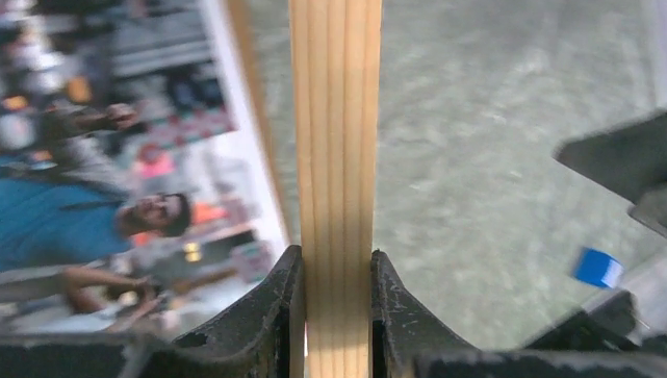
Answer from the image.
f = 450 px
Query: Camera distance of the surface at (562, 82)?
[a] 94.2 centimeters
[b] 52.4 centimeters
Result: b
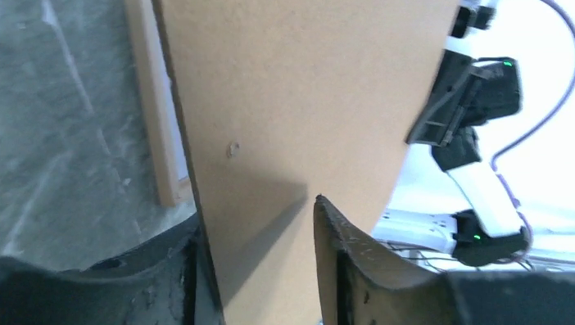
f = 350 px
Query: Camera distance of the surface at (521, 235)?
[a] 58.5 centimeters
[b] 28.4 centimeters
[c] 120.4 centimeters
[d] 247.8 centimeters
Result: a
